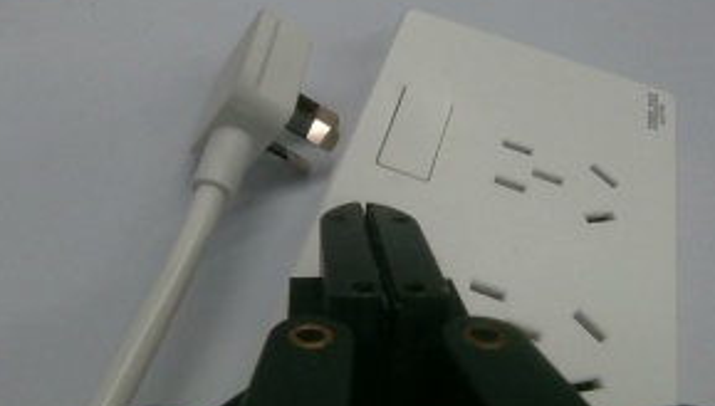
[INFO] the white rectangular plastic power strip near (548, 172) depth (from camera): 14 cm
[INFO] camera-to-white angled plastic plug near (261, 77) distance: 13 cm
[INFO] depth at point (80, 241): 14 cm
